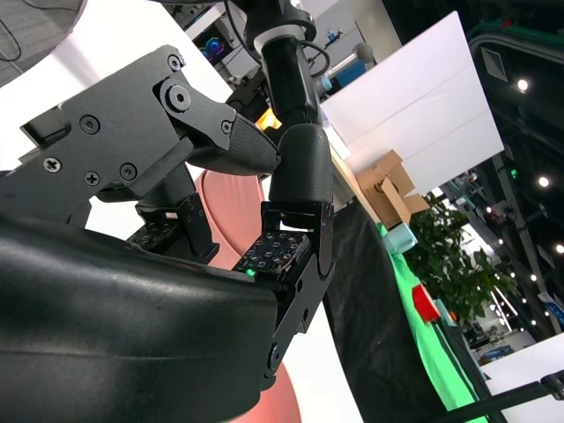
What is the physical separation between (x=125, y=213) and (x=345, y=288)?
813 millimetres

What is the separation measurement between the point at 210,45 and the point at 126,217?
8.561ft

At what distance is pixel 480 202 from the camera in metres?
4.828

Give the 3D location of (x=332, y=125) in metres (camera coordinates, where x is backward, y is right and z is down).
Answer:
(-2.177, 0.302, -0.551)

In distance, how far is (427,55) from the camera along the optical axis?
2.051m

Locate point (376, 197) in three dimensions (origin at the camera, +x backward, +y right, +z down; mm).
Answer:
(-2210, 586, -100)

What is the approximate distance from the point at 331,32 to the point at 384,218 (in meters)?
2.632

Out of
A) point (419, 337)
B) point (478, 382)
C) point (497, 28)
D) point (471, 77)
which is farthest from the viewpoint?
point (497, 28)

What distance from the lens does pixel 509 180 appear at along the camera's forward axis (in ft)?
15.345

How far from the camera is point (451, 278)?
376.6cm

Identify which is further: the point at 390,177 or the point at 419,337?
the point at 390,177

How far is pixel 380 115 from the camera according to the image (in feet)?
7.246

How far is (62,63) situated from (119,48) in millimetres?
169

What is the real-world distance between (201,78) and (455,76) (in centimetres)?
196.1

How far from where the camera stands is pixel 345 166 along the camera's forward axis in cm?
220.5

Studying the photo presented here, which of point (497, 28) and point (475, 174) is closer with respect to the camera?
point (497, 28)

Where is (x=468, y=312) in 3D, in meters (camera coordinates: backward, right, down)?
(-3.671, 1.958, 1.052)

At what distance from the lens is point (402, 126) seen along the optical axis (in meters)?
2.272

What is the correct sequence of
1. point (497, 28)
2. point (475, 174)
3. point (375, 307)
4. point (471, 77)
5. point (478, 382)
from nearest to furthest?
point (375, 307) < point (478, 382) < point (471, 77) < point (497, 28) < point (475, 174)

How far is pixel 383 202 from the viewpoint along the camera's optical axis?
2209 millimetres

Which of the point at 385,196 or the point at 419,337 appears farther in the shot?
the point at 385,196

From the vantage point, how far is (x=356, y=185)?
7.089 feet

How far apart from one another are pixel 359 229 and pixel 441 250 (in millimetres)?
3150
